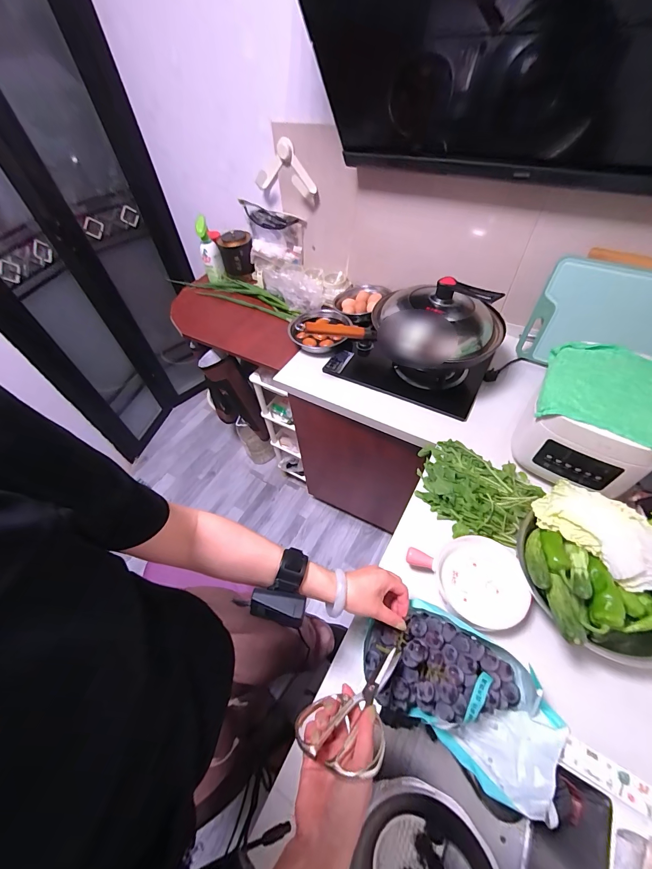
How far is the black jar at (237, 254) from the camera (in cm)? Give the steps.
Edges: (235, 229), (235, 278)
Real size ~ 19.3 cm
Size in the image = 278 - 229 = 49 px
Focal length ~ 330 px
Distance from the camera = focal length * real size / size in the image = 330 * 19.3 / 49 = 130.0 cm
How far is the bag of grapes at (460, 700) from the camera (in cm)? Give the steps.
Edges: (387, 681), (559, 824)
Real size ~ 32.1 cm
Size in the image = sqrt((559 - 387)**2 + (824 - 681)**2) = 224 px
Distance from the camera = focal length * real size / size in the image = 330 * 32.1 / 224 = 47.3 cm
